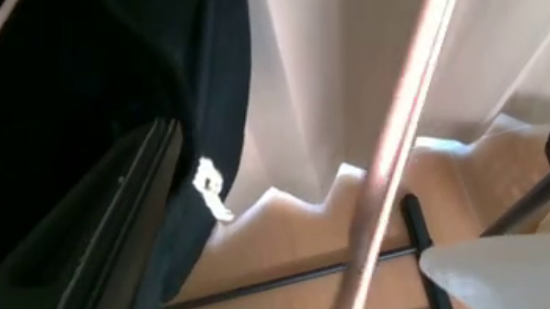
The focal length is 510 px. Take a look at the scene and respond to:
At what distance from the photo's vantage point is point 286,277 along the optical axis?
112.1 centimetres

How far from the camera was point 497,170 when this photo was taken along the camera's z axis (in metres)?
1.169

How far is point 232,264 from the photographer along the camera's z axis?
1147mm

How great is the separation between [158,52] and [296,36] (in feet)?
1.196

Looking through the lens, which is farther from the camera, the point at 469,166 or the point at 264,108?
the point at 469,166

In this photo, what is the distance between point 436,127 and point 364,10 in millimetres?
537

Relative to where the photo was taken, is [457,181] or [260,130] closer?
[260,130]

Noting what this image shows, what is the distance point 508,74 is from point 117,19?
810 millimetres

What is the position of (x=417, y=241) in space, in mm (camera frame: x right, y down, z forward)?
(315, 191, 1099)

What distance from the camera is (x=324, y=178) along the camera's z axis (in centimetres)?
106.0

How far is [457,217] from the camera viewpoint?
1.148 metres

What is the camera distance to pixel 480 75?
90.4 cm

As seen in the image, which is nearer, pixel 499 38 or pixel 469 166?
pixel 499 38

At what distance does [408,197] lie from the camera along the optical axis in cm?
115.0

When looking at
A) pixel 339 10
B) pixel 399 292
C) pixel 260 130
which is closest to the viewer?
pixel 339 10

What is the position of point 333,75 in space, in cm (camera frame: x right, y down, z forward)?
(9.2, -12.3, 79.1)

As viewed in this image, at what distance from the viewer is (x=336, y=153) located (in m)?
1.068

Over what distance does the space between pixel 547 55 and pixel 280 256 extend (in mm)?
681

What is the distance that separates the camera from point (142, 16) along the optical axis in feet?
0.842

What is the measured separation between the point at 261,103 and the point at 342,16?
0.169m

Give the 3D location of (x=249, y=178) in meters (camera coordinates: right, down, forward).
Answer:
(-0.049, 0.048, 1.025)

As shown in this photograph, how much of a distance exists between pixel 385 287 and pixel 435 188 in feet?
0.877

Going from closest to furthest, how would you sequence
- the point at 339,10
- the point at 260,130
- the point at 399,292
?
the point at 339,10 < the point at 260,130 < the point at 399,292
